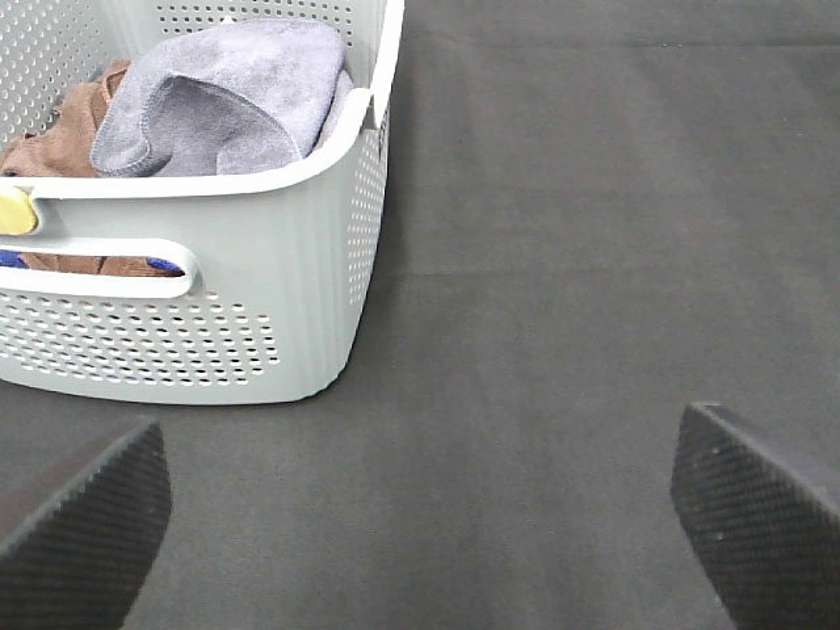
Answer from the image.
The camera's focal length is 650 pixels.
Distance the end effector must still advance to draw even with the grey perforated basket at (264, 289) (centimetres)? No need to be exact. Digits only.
18
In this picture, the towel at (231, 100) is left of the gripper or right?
left
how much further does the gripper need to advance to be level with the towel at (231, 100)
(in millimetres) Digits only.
337
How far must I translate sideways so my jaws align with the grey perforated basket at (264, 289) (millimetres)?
left: 69
